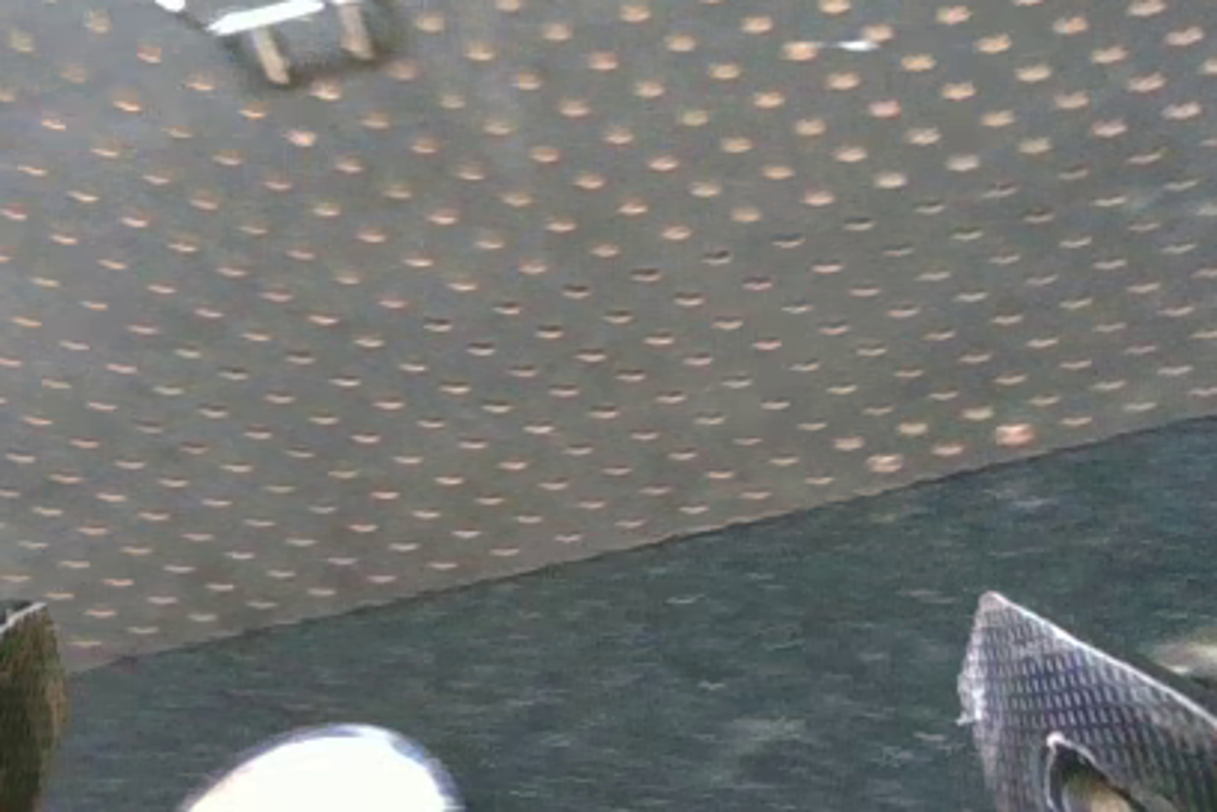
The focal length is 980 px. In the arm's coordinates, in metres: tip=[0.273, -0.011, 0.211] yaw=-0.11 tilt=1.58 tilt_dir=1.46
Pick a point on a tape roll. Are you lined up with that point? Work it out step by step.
Tape roll: at (311, 792)
Going straight down, the gripper lands: below the picture
Gap right in the picture ~ -0.106 m
Gap up in the picture ~ 0.116 m
Picture right, in the arm's axes = (cos(yaw), sin(yaw)) = (cos(-0.11), sin(-0.11)) = (0.994, -0.110)
Picture up, in the arm's axes = (-sin(yaw), cos(yaw)) = (0.110, 0.994)
Move = gap right * picture right + gap up * picture up = -0.106 * (0.994, -0.110) + 0.116 * (0.110, 0.994) = (-0.093, 0.127) m
New position = tip + move = (0.273, -0.011) + (-0.093, 0.127) = (0.180, 0.116) m
Distance to move = sqrt((-0.093)**2 + 0.127**2) = 0.157 m
Lined up (within 0.02 m)? 0.157 >= 0.02, so no
